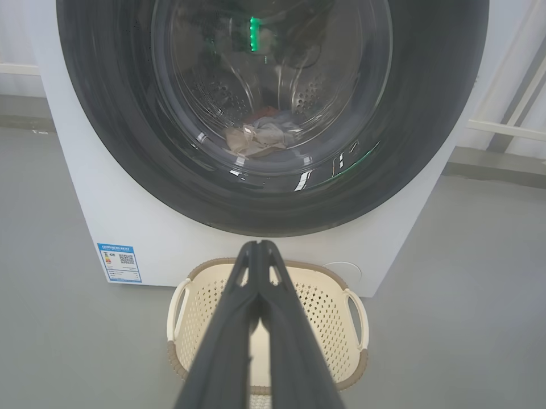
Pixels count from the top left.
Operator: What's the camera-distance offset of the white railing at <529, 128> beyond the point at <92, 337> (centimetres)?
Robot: around 79.0 cm
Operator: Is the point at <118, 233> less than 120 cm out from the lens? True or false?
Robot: true
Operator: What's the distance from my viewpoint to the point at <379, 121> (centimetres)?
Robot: around 37.8 cm
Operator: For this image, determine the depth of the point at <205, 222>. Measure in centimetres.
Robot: around 44.8 cm
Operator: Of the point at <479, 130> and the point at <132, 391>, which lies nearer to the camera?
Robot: the point at <132, 391>
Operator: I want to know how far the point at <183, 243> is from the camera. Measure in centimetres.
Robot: around 52.3 cm
